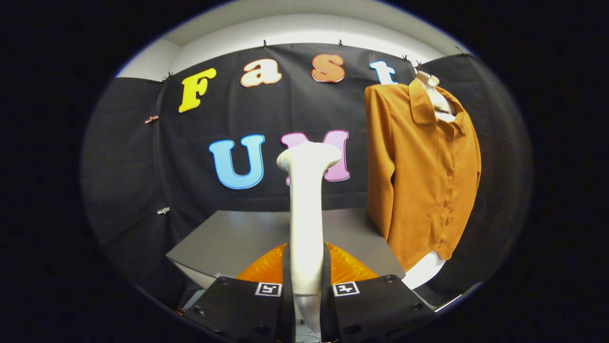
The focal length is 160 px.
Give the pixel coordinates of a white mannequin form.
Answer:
(430, 84)

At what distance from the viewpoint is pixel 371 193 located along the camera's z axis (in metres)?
0.368

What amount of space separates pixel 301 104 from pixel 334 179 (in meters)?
0.504

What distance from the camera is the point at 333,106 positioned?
770mm

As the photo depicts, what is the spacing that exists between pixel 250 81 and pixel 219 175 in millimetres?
632

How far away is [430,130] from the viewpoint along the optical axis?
27.7cm

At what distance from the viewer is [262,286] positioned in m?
0.062

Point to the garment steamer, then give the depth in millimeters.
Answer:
[307,205], 136 millimeters

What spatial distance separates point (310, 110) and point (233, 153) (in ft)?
1.601

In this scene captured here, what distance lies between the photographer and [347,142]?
817 mm

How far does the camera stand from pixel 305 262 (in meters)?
0.104

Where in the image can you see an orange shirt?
(421,176)

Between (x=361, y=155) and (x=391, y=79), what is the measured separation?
0.698m

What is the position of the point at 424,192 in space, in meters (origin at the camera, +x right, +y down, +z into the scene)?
(0.297, 0.042, 0.314)

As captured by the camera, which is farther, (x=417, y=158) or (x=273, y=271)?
(x=417, y=158)

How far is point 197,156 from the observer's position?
0.709m

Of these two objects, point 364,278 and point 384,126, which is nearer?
point 364,278

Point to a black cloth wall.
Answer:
[142, 157]

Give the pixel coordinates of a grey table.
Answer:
(228, 238)

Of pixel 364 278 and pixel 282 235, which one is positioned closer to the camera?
pixel 364 278

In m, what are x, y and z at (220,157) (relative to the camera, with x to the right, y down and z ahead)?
(-0.471, -0.123, 0.742)

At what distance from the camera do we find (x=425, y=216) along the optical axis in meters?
0.325
